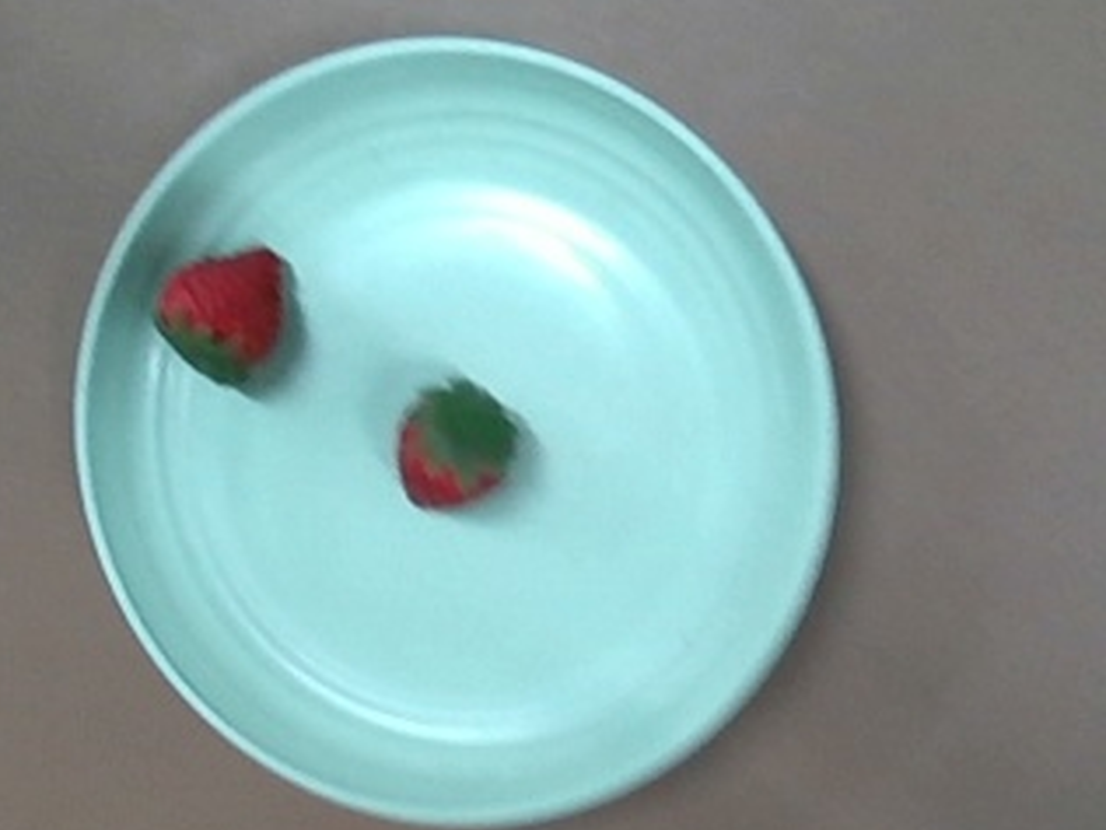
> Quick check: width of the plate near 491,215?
19.9 centimetres.
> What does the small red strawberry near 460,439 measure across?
2.9 centimetres.
